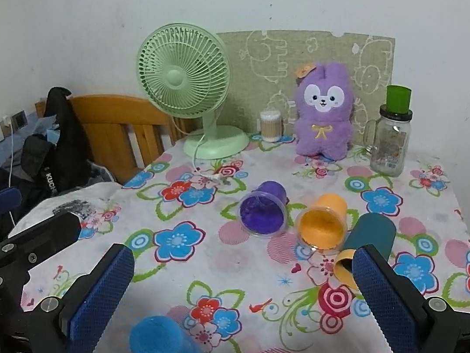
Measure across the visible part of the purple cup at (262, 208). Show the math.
Actual size ~ 8.5 cm
Endpoints: (262, 182), (262, 235)
Size in the image = 235 - 182 = 53 px
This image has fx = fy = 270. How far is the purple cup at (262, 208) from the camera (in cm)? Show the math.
Distance from the camera = focal length * actual size / size in the image = 270 * 8.5 / 53 = 43.3 cm
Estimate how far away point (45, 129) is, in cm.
95.8
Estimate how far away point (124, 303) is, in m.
0.312
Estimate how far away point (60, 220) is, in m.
0.118
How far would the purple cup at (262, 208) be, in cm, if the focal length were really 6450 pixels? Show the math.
Distance from the camera = focal length * actual size / size in the image = 6450 * 8.5 / 53 = 1034.4 cm
